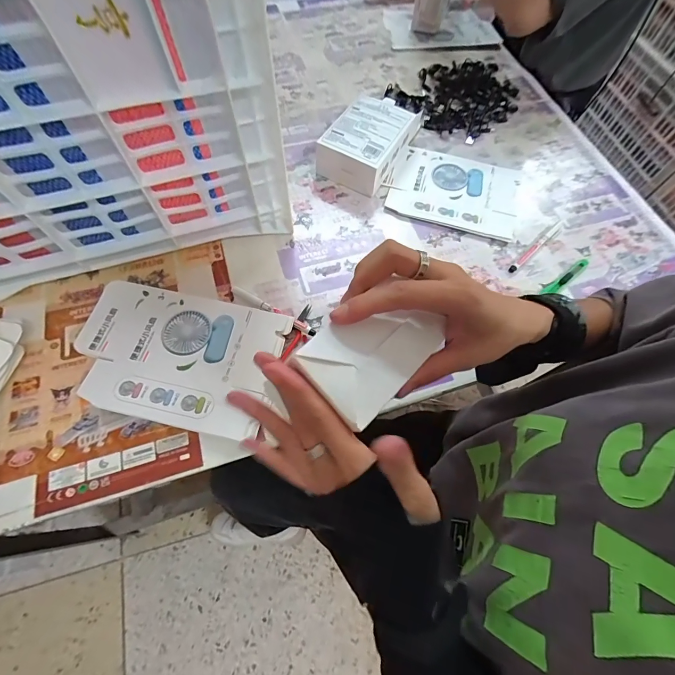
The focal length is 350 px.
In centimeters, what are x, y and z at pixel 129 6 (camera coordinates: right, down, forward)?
(-16.6, -26.5, 27.7)

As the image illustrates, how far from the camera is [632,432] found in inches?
8.60

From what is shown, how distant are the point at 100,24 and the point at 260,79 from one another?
0.13 metres

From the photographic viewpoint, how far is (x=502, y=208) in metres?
0.59

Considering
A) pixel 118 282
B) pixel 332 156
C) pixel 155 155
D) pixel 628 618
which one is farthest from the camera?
pixel 332 156

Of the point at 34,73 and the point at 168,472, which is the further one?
the point at 168,472

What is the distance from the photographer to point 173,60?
32.0 cm

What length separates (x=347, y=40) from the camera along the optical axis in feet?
2.63

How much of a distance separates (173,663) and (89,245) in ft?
3.33

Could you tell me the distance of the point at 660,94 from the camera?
1.33 metres

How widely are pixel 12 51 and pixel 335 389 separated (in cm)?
38.0

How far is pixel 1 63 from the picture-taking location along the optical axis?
285mm

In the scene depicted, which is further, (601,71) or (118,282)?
(601,71)

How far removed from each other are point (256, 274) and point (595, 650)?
49.0cm

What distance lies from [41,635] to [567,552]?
4.152ft

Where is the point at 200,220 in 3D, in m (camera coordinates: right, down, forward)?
(-0.190, -0.163, 0.482)

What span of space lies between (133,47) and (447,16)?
3.018 feet

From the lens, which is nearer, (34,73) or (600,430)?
(600,430)

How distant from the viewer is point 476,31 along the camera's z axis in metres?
0.83

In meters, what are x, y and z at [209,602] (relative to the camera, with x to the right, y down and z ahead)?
(-0.337, 0.699, 0.915)

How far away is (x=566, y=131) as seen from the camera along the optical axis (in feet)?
2.25

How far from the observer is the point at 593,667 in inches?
7.01

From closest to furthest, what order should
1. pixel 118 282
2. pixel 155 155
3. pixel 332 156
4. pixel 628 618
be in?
pixel 628 618, pixel 155 155, pixel 118 282, pixel 332 156
